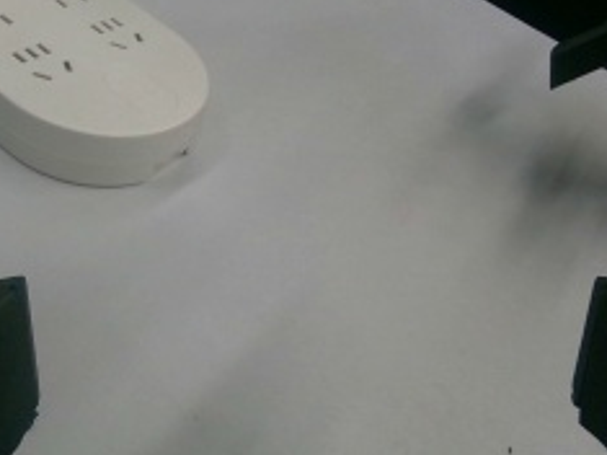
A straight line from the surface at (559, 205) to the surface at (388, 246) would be 5.7 inches long.
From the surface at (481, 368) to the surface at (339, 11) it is 11.4 inches.
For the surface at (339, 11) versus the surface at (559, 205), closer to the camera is the surface at (559, 205).
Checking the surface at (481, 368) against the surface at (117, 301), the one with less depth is the surface at (117, 301).
